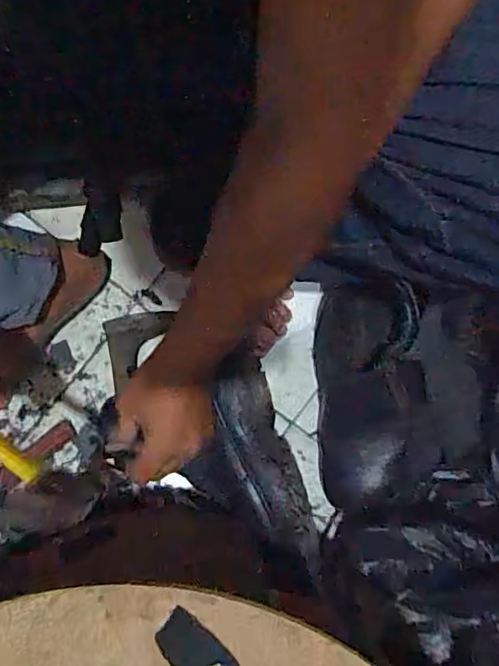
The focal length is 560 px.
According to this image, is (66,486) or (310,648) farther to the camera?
(66,486)

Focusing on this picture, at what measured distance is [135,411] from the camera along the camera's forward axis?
1.584 feet

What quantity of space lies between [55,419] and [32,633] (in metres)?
0.365

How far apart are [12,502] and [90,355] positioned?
198 millimetres

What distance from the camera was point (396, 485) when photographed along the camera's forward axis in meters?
0.645

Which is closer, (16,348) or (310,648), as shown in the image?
(310,648)

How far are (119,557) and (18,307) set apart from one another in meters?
0.309

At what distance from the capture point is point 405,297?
635 millimetres

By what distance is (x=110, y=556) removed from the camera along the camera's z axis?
633 mm

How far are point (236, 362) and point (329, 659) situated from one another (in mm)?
241

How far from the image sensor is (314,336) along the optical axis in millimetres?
708

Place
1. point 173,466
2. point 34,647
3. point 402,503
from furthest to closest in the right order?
point 402,503
point 173,466
point 34,647

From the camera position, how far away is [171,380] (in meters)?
0.492

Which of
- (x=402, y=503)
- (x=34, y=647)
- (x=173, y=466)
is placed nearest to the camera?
(x=34, y=647)

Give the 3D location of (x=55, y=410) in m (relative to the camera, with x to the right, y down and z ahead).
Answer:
(-0.244, 0.097, 0.674)

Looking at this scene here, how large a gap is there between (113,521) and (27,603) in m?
0.314

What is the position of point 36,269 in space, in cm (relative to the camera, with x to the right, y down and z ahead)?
(-22.1, -6.5, 55.4)

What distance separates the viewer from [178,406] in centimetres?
48.6

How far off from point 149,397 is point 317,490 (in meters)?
0.291

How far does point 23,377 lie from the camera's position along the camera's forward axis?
67.2cm

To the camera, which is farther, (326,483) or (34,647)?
(326,483)

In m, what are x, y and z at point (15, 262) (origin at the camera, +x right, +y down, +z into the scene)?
(-0.236, -0.070, 0.536)

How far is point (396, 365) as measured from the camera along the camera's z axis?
647 mm
